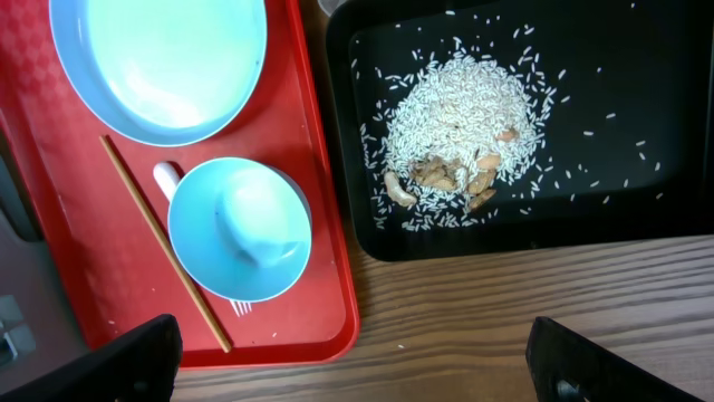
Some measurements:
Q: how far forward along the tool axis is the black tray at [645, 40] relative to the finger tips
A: 20.1 cm.
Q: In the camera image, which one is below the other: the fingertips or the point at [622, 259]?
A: The fingertips.
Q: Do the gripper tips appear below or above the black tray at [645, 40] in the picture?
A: Below.
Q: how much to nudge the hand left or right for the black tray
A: Right: 20.0 cm.
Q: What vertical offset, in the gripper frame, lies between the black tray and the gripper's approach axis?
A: Up: 6.8 cm.
